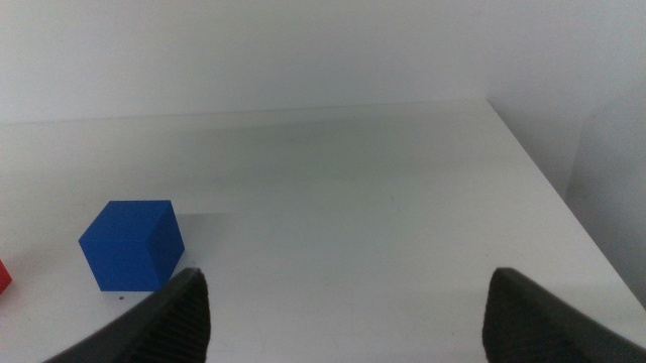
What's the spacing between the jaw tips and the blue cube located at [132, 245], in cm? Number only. 23.9
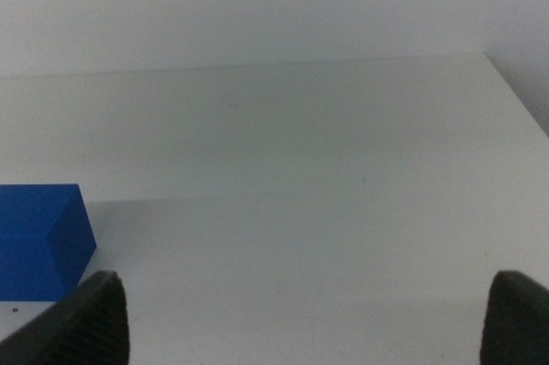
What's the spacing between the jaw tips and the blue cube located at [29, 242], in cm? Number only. 23.9
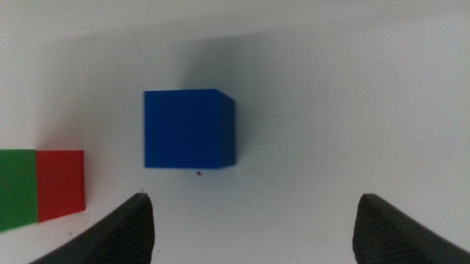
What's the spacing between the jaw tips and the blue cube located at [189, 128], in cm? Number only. 9.8
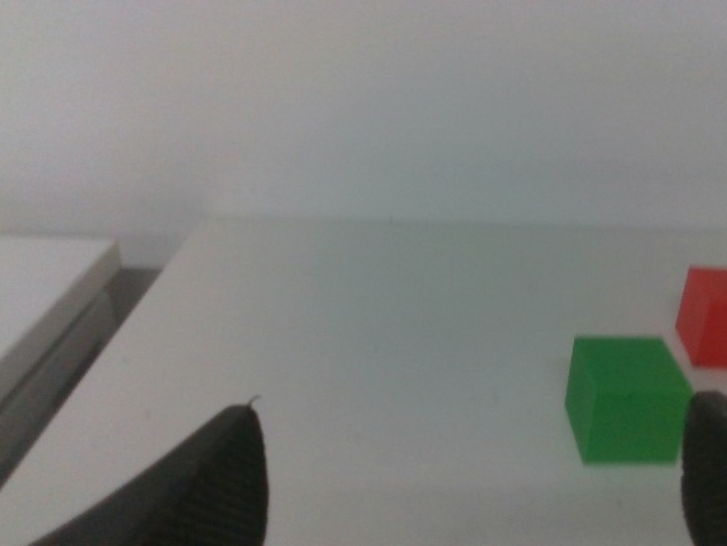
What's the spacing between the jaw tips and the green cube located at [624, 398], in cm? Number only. 24.0
